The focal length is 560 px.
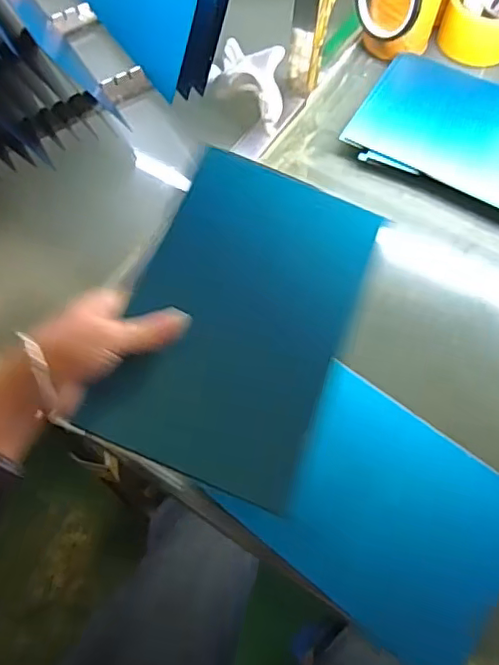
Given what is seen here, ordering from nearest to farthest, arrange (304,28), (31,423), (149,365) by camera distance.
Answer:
(31,423), (149,365), (304,28)

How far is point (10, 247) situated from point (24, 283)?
42 mm

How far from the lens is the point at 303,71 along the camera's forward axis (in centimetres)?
65.5

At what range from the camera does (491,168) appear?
63.7 cm

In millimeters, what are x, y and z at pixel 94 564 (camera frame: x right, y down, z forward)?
(-314, 467, 1123)

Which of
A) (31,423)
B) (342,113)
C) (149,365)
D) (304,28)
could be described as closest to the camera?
(31,423)

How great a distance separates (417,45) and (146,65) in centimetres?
37.9

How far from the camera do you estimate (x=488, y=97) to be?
693 millimetres

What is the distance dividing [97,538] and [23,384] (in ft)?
2.83

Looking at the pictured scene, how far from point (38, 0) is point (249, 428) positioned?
0.70m

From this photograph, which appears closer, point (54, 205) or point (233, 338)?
point (233, 338)

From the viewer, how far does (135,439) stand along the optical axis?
42.6 cm

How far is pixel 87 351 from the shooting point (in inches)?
14.79

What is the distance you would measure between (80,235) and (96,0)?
40.1 centimetres

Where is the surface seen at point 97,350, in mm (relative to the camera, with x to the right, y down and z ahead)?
(-104, 12, 379)

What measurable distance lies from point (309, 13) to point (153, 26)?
0.969ft

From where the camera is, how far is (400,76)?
702 mm

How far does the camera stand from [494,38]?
2.344 ft

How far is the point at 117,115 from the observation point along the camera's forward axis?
2.119 feet

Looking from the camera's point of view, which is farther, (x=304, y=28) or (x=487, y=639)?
(x=304, y=28)

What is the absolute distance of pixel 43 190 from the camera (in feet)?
2.01

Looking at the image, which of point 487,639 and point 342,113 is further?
point 342,113

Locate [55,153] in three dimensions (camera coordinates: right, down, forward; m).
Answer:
(-0.219, -0.202, 0.621)
